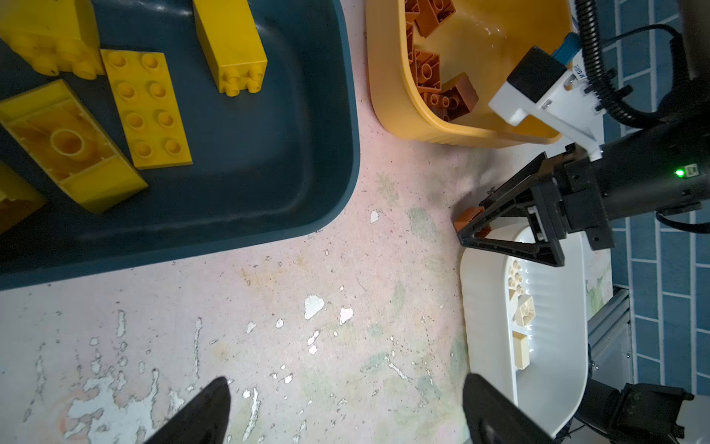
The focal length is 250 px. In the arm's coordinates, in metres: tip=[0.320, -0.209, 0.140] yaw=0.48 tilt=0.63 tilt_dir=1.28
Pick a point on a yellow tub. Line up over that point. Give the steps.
Yellow tub: at (482, 42)
Spot straight below the gripper: (273, 299)
Offset right in the picture ≈ 0.251 m
Offset up in the picture ≈ 0.271 m
Picture right, in the arm's axes = (cos(yaw), sin(yaw)) = (cos(0.48), sin(0.48)) = (0.887, 0.462)
Picture up, in the arm's axes = (-sin(yaw), cos(yaw)) = (-0.462, 0.887)
Move = offset right · picture right + offset up · picture up = 0.251 · (0.887, 0.462) + 0.271 · (-0.462, 0.887) = (0.097, 0.356) m
Goal = tip + move = (0.320, -0.209) + (0.097, 0.356) = (0.417, 0.147) m
Distance to move = √(0.097² + 0.356²) = 0.369 m
Lined up before moving (within 0.02 m)? 0.369 ≥ 0.02, so no
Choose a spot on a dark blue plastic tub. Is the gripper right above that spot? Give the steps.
Dark blue plastic tub: at (267, 184)
Spot straight below the gripper: (273, 299)
Offset right in the picture ≈ -0.006 m
Offset up in the picture ≈ 0.089 m
Picture right, in the arm's axes = (cos(yaw), sin(yaw)) = (cos(0.48), sin(0.48)) = (0.887, 0.462)
Picture up, in the arm's axes = (-sin(yaw), cos(yaw)) = (-0.462, 0.887)
Move = offset right · picture right + offset up · picture up = -0.006 · (0.887, 0.462) + 0.089 · (-0.462, 0.887) = (-0.046, 0.076) m
Goal = tip + move = (0.320, -0.209) + (-0.046, 0.076) = (0.274, -0.133) m
Distance to move = √((-0.046)² + 0.076²) = 0.089 m
Lined up (within 0.02 m)? 0.089 ≥ 0.02, so no
